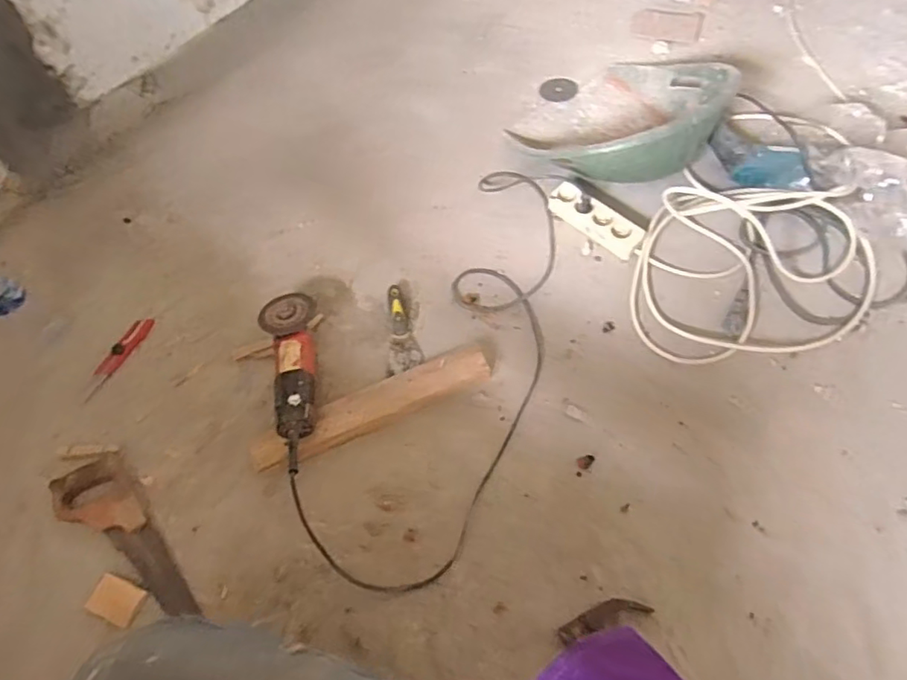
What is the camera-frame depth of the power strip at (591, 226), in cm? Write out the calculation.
Opposite edges: (553, 189), (638, 248)
True size parallel to the image plane ≈ 20.5 cm
Apparent size = sqrt((638 - 553)^2 + (248 - 189)^2) = 103 px
Focal length ≈ 560 px
Depth = focal length * true size / apparent size = 560 * 20.5 / 103 = 111.5 cm
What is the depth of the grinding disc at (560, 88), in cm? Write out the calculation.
Opposite edges: (538, 90), (578, 90)
True size parallel to the image plane ≈ 9.6 cm
Apparent size = 578 - 538 = 40 px
Depth = focal length * true size / apparent size = 560 * 9.6 / 40 = 134.4 cm
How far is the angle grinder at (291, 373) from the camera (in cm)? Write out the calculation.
Opposite edges: (290, 292), (293, 474)
True size parallel to the image plane ≈ 29.9 cm
Apparent size = sqrt((293 - 290)^2 + (474 - 292)^2) = 182 px
Depth = focal length * true size / apparent size = 560 * 29.9 / 182 = 92.0 cm
